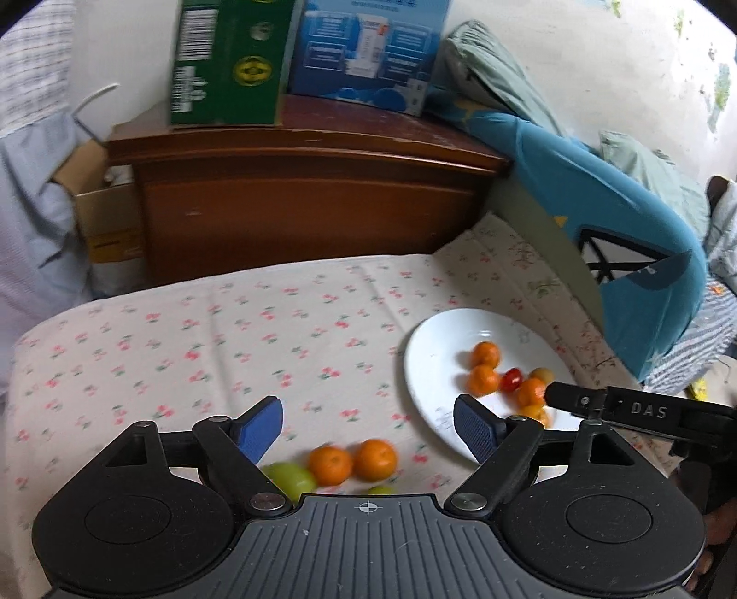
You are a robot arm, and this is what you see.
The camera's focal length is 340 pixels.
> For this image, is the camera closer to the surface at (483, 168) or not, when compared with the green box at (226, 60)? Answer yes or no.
no
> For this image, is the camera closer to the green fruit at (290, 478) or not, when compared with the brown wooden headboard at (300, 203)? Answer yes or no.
yes
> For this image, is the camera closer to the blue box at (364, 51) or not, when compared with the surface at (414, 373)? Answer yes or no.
no
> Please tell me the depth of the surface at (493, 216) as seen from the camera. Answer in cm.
~44 cm
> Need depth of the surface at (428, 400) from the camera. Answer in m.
~0.29 m
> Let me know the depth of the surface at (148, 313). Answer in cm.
~30 cm
